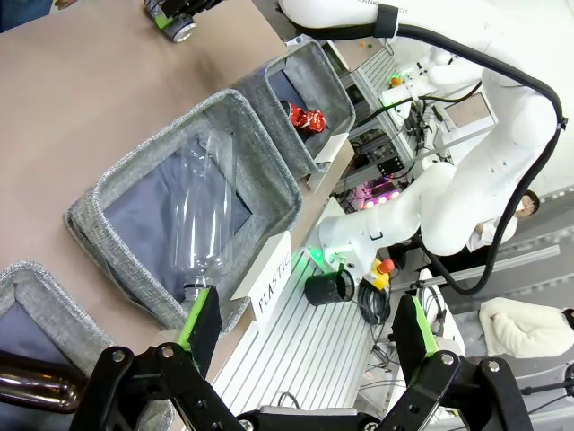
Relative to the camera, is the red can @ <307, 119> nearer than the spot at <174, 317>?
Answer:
no
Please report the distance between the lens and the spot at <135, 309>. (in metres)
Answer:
Estimated at 0.369m.
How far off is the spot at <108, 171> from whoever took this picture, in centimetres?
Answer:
Depth: 27.3cm.
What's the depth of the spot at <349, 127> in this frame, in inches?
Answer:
Around 28.4in.
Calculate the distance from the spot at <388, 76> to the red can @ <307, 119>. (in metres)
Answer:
roughly 1.565m
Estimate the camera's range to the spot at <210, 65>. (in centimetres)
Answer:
Looks like 57.7cm.
